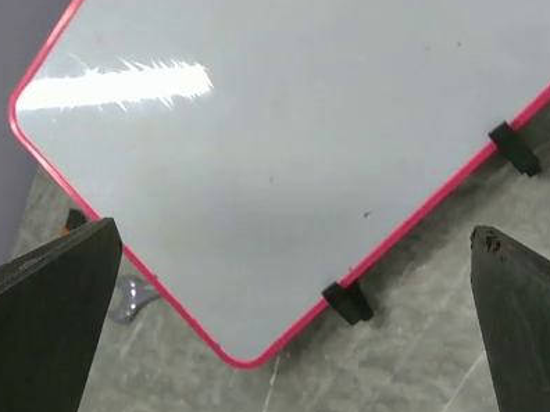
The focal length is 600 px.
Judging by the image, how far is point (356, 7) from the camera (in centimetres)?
35.6

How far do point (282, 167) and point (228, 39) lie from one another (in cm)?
9.1

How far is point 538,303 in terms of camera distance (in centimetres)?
9.9

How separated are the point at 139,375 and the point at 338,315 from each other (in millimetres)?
236

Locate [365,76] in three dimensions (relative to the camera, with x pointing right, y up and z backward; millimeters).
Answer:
(56, 80, -365)

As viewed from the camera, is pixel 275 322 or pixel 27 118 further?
pixel 27 118

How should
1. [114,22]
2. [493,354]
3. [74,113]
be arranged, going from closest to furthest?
[493,354]
[114,22]
[74,113]

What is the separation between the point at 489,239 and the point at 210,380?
42.1 cm

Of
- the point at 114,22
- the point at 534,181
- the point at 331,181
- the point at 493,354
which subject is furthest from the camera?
the point at 114,22

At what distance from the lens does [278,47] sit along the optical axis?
381 millimetres

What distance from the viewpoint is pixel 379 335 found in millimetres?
412

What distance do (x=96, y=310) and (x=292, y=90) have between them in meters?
0.271

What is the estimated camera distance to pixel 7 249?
85.9 centimetres

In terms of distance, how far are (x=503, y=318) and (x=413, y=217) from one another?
263 millimetres

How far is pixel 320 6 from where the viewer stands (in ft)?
1.192

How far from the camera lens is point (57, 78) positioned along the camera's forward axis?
44.9 centimetres

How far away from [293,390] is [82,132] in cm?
24.7

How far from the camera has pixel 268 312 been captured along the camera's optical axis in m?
0.435

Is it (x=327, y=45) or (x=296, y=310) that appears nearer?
(x=327, y=45)

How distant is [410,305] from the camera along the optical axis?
400mm

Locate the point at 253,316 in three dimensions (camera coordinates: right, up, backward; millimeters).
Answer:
(-15, -79, -440)

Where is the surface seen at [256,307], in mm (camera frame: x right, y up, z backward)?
(-13, -71, -437)

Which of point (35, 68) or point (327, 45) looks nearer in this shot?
point (327, 45)
